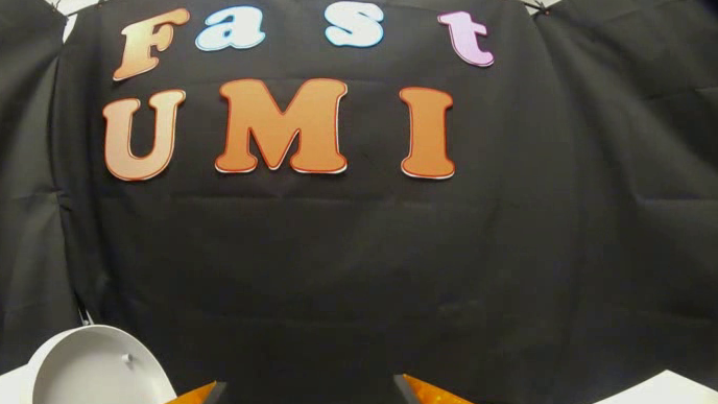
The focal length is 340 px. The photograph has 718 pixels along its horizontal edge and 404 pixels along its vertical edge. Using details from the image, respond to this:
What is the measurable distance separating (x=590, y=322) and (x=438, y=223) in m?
0.722

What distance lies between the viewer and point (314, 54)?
1.082 meters

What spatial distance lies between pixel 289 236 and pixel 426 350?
0.603 metres

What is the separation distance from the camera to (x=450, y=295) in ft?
3.304

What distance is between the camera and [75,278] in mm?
918

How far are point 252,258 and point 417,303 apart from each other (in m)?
0.534

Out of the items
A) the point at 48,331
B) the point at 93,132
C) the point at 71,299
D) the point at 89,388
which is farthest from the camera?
the point at 93,132

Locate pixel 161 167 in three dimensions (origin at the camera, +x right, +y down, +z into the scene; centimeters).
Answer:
(-64.0, -15.2, 99.0)

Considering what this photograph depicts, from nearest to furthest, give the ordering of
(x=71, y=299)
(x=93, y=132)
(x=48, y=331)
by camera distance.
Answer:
(x=48, y=331), (x=71, y=299), (x=93, y=132)

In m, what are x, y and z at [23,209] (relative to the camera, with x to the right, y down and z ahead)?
(-1.145, -0.035, 0.758)

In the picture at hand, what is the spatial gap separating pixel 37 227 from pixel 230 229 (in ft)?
2.471

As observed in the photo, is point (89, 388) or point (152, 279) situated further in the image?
point (152, 279)

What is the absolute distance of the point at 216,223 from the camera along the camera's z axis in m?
0.984

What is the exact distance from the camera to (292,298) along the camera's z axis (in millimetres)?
979

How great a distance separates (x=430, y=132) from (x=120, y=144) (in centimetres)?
106.5

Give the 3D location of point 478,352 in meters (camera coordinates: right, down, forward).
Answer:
(0.418, 0.551, 0.991)

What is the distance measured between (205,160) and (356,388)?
99.4 cm

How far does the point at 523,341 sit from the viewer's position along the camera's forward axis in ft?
3.265

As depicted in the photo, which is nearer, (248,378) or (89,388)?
(89,388)

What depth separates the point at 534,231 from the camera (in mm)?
1051

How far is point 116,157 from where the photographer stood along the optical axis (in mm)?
989

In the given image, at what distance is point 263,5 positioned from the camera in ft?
3.652
